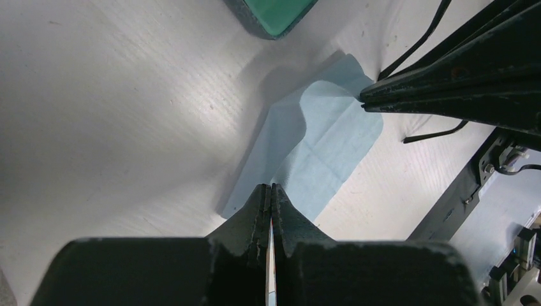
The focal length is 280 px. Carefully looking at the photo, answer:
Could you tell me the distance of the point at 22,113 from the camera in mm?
115

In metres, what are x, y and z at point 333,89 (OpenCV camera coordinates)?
(0.043, -0.042, 0.181)

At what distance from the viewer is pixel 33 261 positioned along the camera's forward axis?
0.137 metres

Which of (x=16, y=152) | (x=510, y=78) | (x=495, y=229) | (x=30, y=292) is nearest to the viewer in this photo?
(x=510, y=78)

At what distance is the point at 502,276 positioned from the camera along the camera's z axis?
652 mm

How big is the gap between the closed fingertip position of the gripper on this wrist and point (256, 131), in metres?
0.043

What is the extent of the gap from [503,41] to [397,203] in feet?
0.786

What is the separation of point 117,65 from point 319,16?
4.55 inches

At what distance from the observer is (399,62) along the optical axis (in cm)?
21.6

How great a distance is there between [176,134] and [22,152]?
63 mm

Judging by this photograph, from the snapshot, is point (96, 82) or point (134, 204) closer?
point (96, 82)

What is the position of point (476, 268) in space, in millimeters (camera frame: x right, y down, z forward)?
(439, 235, 577)

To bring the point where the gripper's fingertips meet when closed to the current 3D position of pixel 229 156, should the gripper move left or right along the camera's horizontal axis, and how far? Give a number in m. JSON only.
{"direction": "left", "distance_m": 0.021}

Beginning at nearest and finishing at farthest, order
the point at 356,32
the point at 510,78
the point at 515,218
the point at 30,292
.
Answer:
the point at 510,78
the point at 30,292
the point at 356,32
the point at 515,218

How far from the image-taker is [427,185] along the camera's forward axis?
32.2cm

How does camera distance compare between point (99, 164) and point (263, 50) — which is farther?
point (263, 50)

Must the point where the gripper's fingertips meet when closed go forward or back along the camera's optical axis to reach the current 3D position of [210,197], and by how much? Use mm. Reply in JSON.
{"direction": "forward", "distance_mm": 27}

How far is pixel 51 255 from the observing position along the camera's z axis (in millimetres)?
140

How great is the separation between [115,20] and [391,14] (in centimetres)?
17.7

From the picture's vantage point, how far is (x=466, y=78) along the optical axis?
3.97 inches

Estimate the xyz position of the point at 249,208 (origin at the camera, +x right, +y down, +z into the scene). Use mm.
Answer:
(-6, 20, 108)

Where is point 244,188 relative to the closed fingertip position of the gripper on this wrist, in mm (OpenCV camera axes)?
(-13, 3, 35)

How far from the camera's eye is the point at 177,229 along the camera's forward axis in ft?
0.565

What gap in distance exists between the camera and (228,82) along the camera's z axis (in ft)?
0.509

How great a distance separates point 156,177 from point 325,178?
0.127 m

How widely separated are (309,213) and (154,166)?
130 millimetres

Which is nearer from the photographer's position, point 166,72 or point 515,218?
point 166,72
